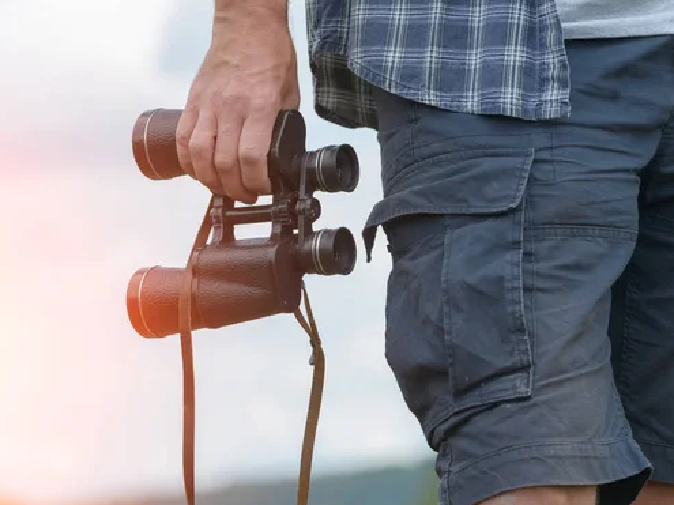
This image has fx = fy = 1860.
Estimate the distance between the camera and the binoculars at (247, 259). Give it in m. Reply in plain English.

The distance between the lens and the binoculars at (247, 259) is 1.57 m.

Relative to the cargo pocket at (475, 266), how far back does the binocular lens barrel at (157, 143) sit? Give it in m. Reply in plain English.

The front-to-back separation from the cargo pocket at (475, 266) back to the binocular lens barrel at (157, 143) is 0.24 m.

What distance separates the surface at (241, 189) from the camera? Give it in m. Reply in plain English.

From the lens, the surface at (241, 189) is about 1.51 m away.

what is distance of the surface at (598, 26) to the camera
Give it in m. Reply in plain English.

The camera's distance to the surface at (598, 26) comes out to 1.43 m.

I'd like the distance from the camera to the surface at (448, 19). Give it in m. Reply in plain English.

In camera coordinates, the surface at (448, 19) has a depth of 1.45 m.

